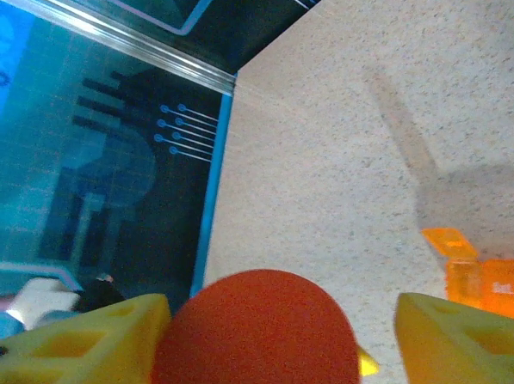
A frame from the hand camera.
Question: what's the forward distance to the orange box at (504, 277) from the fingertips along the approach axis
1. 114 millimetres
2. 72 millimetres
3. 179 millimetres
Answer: 1.

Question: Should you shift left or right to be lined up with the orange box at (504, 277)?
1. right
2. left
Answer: 1.

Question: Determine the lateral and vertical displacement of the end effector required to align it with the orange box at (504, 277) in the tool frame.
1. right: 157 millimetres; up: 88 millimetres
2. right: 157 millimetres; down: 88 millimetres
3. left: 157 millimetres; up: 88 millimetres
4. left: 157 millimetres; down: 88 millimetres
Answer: 2.

